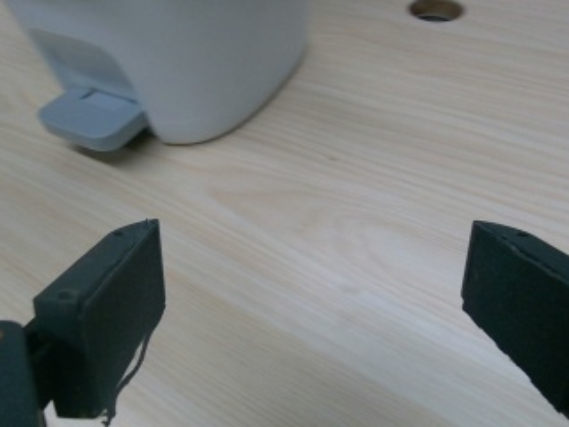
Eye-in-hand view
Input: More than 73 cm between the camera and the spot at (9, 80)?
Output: no
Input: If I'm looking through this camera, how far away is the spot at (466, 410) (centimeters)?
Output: ~15.2 cm
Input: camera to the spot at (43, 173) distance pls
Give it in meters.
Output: ~0.252 m
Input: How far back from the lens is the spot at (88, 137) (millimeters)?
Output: ~222 mm
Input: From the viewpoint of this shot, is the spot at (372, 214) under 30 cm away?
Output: yes
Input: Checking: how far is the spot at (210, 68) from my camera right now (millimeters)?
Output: ~219 mm
